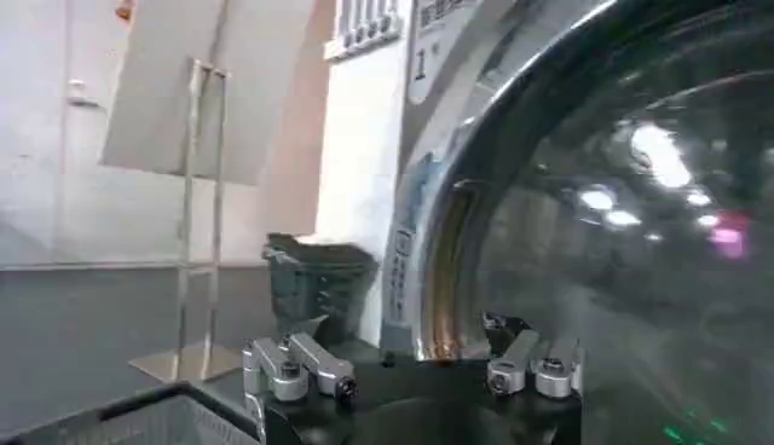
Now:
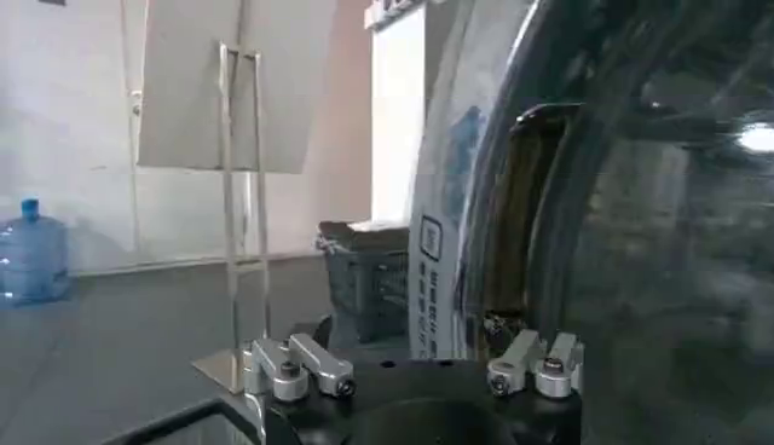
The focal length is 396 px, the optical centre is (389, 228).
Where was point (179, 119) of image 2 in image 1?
[147, 124]
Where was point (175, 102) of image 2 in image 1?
[146, 108]
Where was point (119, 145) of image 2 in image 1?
[48, 136]
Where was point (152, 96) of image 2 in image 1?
[125, 100]
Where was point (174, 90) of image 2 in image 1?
[146, 97]
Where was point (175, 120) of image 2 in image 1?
[144, 125]
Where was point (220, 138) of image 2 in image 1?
[184, 146]
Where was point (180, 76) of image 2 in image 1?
[154, 86]
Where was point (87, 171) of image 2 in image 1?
[7, 158]
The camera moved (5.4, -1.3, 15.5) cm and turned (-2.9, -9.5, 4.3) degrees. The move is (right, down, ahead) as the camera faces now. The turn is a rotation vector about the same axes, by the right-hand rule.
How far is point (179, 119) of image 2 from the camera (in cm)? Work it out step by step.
In image 1: (147, 124)
Lens distortion: small
Without the rotation = (147, 124) rotated by (2.9, 9.5, -4.3) degrees = (220, 127)
Shift in x = 220 - 179 = 41 px
Pixels from centre = 220 - 389 = -169 px
Depth = (focal length * move right - pixels from centre * move ahead) / shift = (396 * 5.4 - (-169) * 15.5) / 41 = (2138.4 - (-2619.5)) / 41 = 4757.9 / 41 = 116.0 cm
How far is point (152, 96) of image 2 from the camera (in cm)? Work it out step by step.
In image 1: (125, 100)
Lens distortion: small
Without the rotation = (125, 100) rotated by (2.9, 9.5, -4.3) degrees = (199, 107)
Shift in x = 199 - 152 = 47 px
Pixels from centre = 199 - 389 = -190 px
Depth = (focal length * move right - pixels from centre * move ahead) / shift = (396 * 5.4 - (-190) * 15.5) / 47 = (2138.4 - (-2945)) / 47 = 5083.4 / 47 = 108.2 cm
